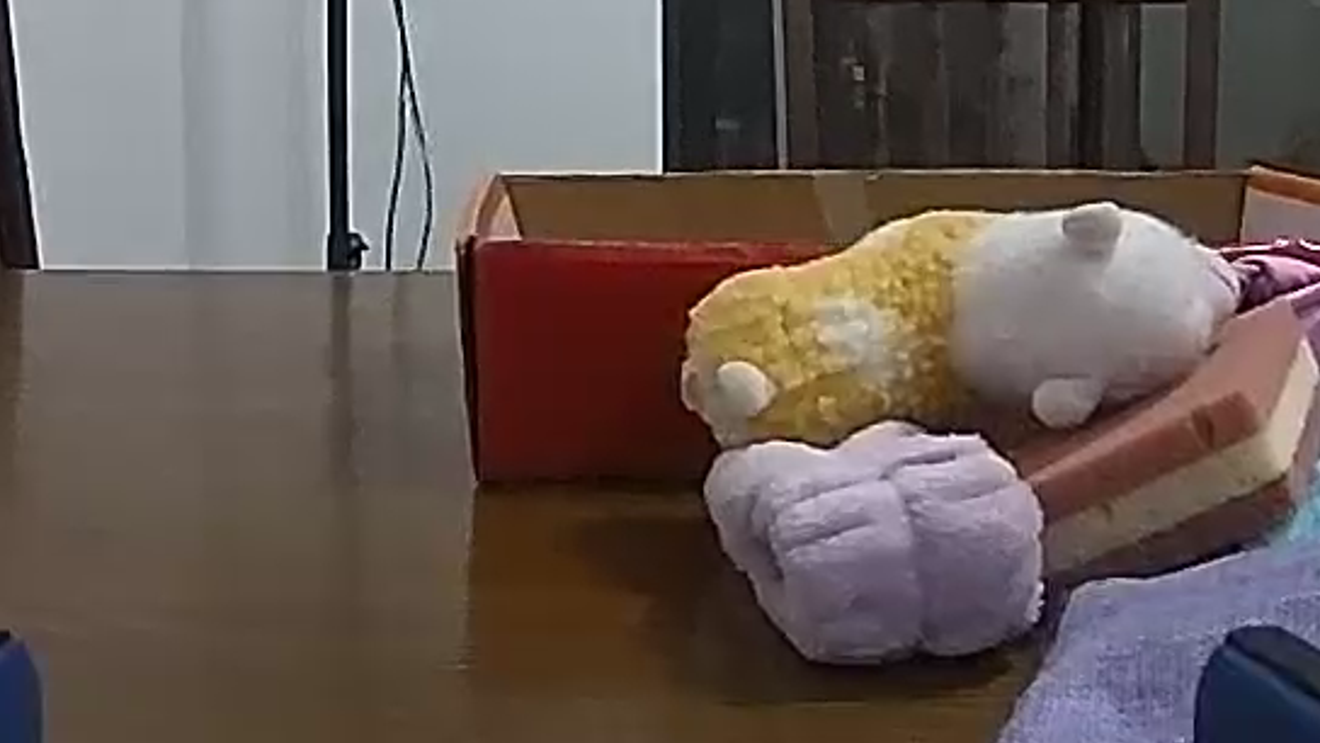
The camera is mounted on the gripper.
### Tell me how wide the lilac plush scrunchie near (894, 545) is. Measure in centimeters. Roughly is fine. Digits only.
7

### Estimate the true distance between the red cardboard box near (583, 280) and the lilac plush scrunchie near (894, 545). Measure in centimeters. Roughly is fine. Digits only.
17

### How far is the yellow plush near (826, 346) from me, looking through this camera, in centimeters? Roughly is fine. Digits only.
44

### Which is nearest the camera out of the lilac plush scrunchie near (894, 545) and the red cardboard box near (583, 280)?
lilac plush scrunchie

